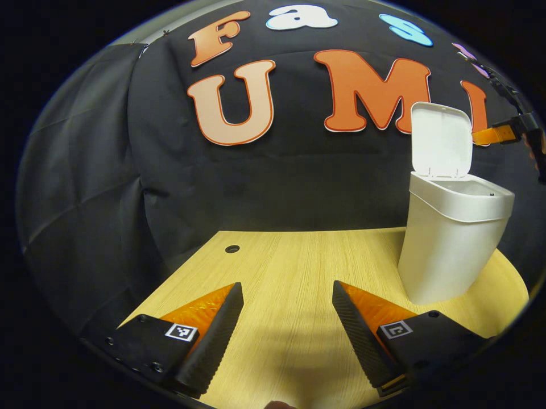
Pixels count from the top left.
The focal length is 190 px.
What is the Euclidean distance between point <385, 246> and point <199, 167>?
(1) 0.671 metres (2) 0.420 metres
1
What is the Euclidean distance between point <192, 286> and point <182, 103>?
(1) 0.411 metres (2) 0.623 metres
2
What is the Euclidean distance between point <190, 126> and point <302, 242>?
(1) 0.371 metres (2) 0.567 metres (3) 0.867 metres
2
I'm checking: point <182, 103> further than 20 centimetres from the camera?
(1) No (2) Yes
2
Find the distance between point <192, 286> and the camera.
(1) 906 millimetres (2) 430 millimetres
2
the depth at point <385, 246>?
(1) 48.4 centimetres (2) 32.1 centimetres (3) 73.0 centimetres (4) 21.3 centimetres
1
